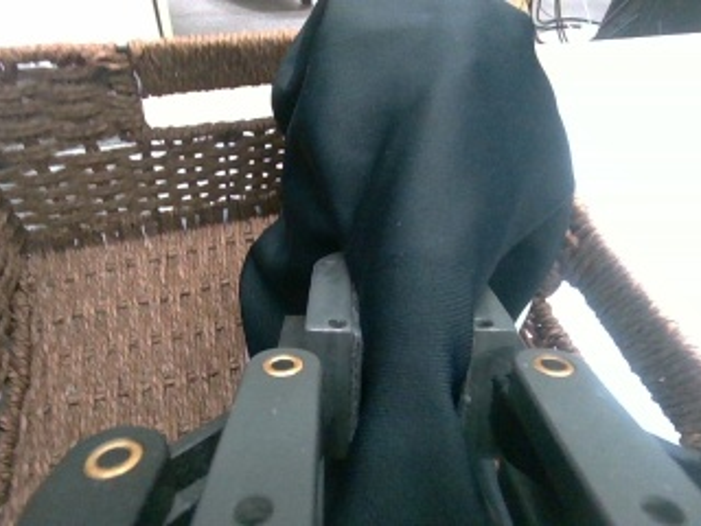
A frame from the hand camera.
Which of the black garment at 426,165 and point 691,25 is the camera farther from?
point 691,25

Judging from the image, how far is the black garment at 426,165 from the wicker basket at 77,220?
10 inches

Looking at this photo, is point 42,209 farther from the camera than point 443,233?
yes

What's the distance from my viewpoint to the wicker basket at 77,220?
11 inches

